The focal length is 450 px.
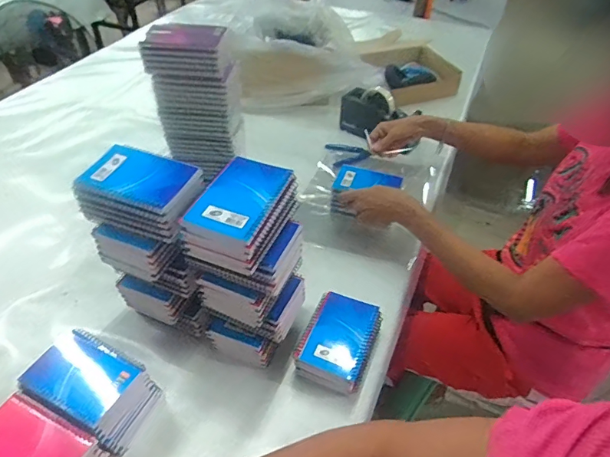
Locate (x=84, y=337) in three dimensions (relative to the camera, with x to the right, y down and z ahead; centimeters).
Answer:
(-30.7, 15.2, 62.4)

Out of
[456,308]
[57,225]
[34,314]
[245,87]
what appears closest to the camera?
[34,314]

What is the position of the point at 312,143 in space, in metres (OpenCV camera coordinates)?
(0.020, -0.224, 1.172)

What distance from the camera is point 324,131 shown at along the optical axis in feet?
3.878

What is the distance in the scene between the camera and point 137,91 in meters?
1.298

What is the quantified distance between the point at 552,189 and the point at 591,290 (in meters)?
0.252

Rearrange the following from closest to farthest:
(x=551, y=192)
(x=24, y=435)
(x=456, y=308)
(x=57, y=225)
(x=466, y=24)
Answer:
(x=24, y=435) → (x=551, y=192) → (x=57, y=225) → (x=456, y=308) → (x=466, y=24)

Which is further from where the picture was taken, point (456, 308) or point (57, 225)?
point (456, 308)

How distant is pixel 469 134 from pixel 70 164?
3.118 feet

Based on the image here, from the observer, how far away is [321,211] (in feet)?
3.174

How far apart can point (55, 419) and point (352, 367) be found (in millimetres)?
375

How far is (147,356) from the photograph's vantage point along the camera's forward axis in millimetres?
701

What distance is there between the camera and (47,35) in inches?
80.37

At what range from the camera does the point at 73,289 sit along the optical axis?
0.778m

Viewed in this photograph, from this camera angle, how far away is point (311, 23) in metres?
1.279

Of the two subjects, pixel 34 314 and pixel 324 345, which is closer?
pixel 324 345

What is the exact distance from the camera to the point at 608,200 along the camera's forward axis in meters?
0.646

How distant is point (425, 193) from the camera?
3.594 feet

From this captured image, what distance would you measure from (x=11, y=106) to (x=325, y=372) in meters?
1.315

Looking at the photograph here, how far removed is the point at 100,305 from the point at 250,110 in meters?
0.665

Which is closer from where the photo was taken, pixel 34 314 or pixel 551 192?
pixel 34 314

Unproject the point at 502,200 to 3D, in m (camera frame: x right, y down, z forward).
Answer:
(1.168, -0.166, 2.651)

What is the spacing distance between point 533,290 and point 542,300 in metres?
0.021
